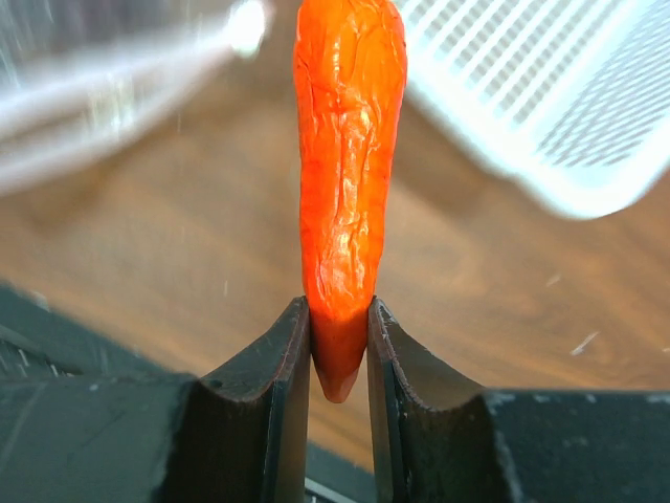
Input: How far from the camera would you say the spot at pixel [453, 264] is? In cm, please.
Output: 31.7 centimetres.
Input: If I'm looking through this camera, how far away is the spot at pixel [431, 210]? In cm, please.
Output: 31.1 centimetres.
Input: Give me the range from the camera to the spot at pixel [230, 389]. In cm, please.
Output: 7.1 centimetres.
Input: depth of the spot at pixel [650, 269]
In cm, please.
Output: 34.3 centimetres.
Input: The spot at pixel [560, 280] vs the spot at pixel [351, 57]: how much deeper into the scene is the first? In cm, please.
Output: 21.6 centimetres.
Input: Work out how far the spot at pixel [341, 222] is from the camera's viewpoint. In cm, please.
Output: 12.6 centimetres.
